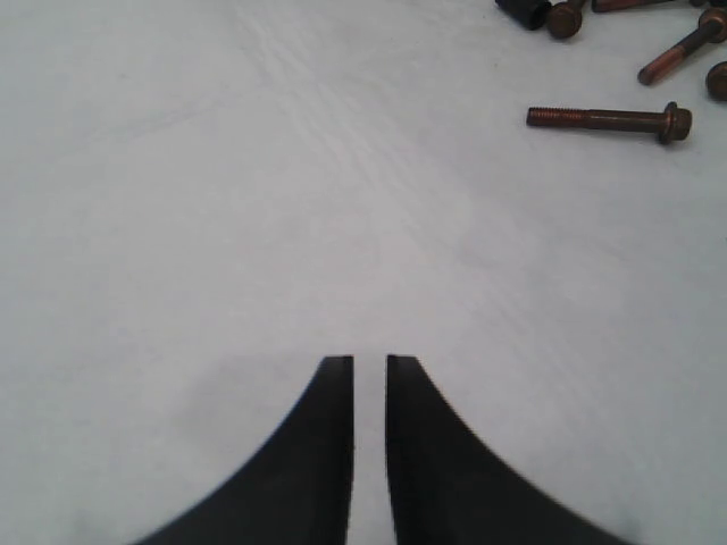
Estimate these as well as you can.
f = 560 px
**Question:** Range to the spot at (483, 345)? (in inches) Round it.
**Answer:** 8 in

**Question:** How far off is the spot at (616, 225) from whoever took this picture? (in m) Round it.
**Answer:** 0.24 m

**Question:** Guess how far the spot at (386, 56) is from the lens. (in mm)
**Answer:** 314 mm

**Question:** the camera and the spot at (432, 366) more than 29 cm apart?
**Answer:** no

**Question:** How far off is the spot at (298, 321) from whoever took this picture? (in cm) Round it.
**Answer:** 21 cm

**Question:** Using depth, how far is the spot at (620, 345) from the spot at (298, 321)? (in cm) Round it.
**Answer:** 12 cm

